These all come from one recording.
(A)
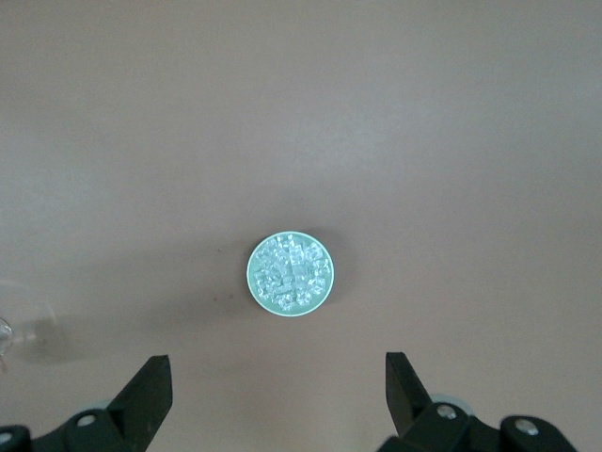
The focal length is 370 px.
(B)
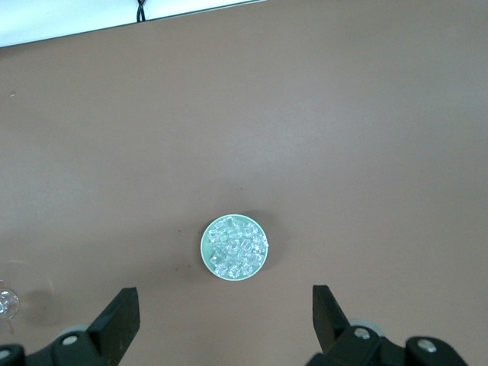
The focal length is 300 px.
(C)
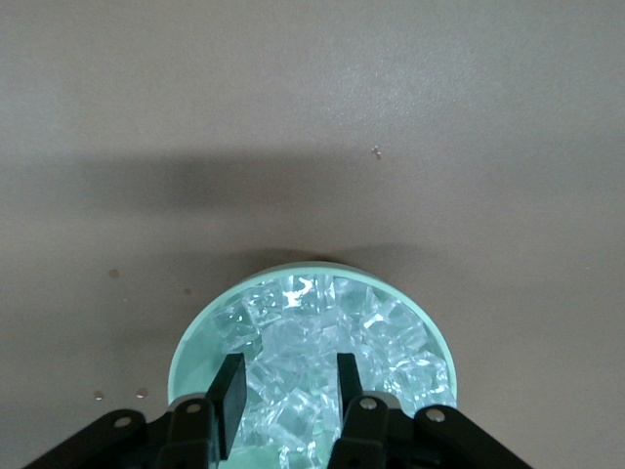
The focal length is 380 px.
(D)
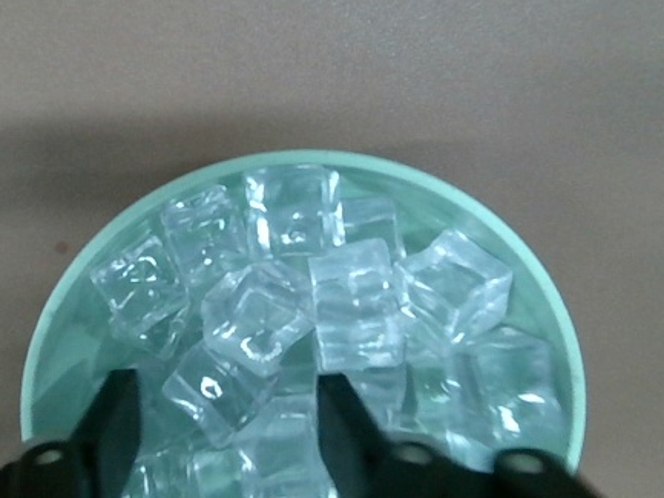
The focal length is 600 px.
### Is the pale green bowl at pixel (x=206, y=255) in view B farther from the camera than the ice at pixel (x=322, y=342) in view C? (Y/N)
Y

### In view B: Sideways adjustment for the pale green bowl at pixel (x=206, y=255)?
Left by 0.065m

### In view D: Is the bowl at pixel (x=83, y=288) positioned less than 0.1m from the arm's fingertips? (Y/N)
Y

